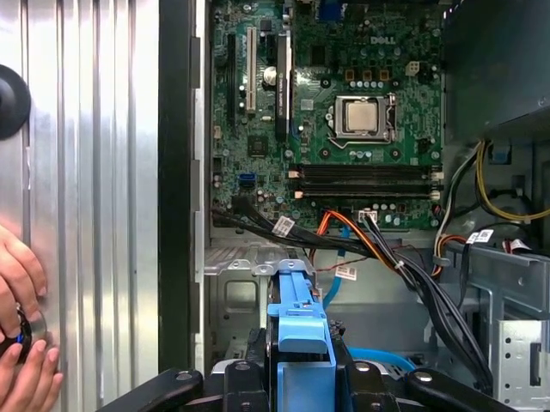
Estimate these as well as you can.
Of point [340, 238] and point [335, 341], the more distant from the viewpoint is point [340, 238].
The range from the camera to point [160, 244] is twenty centimetres.
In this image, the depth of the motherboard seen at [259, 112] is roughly thirty-six centimetres.
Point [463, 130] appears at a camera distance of thirty-three centimetres.
